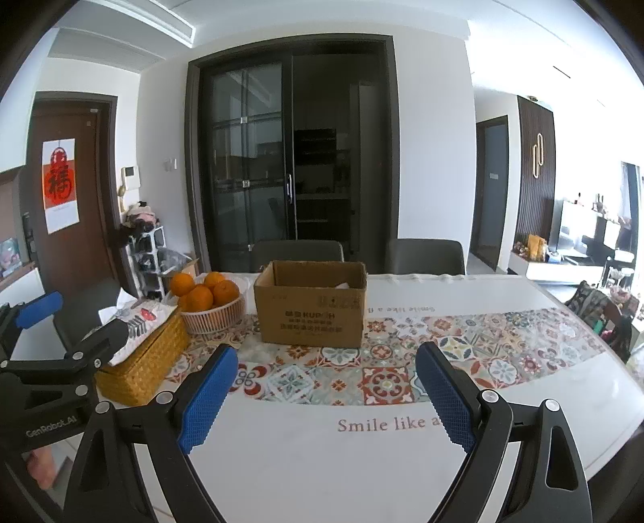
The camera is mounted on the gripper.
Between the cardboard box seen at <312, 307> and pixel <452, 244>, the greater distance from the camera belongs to pixel <452, 244>.
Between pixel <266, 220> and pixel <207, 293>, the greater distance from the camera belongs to pixel <266, 220>.
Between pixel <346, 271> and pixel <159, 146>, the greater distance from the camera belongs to pixel <159, 146>.
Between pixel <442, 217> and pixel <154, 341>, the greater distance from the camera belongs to pixel <442, 217>.
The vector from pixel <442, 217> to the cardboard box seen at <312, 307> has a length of 58 in.
